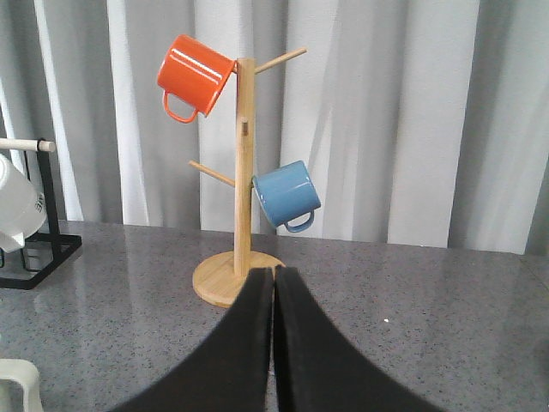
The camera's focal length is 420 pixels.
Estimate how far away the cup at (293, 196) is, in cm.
50.2
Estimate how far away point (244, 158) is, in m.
0.501
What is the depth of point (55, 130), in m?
0.690
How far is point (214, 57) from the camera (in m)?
0.467
